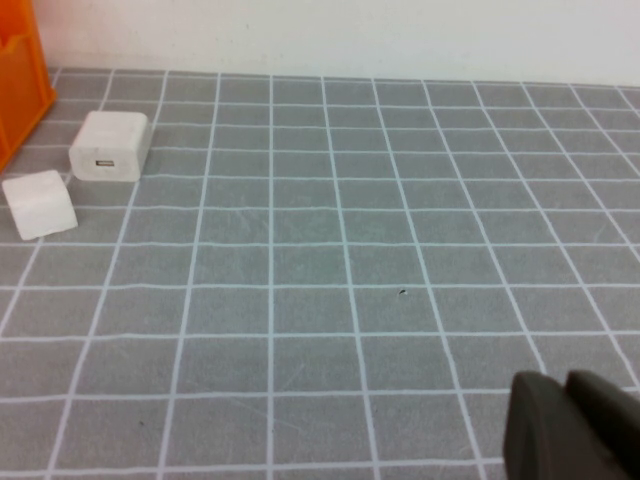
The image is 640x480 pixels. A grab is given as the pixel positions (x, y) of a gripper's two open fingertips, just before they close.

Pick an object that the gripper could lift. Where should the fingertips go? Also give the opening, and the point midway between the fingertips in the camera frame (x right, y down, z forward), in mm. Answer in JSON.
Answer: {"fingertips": [[59, 150], [173, 159]], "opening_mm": 81, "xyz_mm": [-144, -70, 438]}

